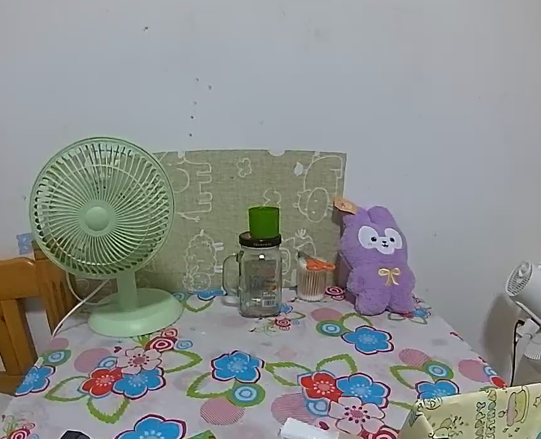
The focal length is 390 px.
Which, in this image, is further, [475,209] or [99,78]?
[475,209]

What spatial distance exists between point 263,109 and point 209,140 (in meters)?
0.120

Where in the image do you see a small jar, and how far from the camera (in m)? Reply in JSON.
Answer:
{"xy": [310, 279], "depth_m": 0.745}

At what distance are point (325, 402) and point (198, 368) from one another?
18.8 cm

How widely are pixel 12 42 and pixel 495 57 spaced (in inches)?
41.50

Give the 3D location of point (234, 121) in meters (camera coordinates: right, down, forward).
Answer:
(-0.068, -0.195, 0.748)

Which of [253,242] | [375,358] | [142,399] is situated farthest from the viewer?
[253,242]

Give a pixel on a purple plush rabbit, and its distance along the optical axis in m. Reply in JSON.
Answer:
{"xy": [377, 260], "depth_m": 0.712}

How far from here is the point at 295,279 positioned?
2.699 ft

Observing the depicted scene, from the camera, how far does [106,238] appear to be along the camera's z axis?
52.7cm

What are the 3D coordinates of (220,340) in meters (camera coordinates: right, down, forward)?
(-0.080, 0.191, 0.594)

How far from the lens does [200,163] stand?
756 mm

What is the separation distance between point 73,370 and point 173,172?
416mm

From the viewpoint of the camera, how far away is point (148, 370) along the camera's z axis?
0.504 meters

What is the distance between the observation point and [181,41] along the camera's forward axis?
698 millimetres

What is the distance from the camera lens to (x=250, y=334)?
2.024 feet

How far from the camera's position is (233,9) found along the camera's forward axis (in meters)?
0.697

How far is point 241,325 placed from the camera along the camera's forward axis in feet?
2.123

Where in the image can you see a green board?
[250, 197]

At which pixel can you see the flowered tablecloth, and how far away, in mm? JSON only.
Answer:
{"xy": [186, 375], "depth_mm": 494}

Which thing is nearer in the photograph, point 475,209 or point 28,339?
point 28,339

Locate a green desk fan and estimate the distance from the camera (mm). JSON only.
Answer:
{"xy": [104, 235], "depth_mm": 524}
